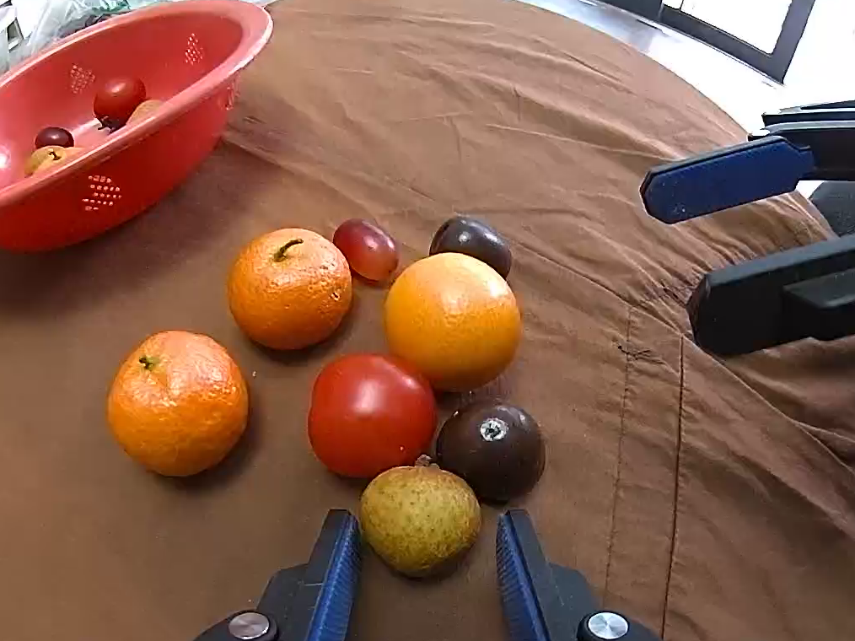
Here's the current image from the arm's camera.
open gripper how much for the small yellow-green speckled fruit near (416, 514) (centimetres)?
2.7
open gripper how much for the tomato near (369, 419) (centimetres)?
3.2
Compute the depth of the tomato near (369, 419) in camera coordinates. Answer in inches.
4.9
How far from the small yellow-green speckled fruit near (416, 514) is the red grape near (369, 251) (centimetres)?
9.5
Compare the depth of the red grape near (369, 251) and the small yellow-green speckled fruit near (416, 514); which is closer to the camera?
small yellow-green speckled fruit
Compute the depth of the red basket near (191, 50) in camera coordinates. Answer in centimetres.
22.6
